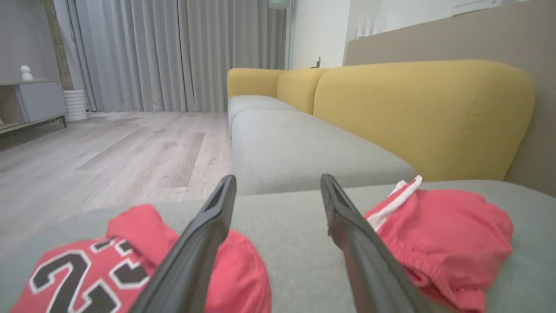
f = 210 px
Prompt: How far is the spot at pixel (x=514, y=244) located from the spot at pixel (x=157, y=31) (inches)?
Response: 149.1 in

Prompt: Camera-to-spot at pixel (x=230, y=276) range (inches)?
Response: 7.9 in

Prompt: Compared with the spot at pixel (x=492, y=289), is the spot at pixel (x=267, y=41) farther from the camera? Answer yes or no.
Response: yes

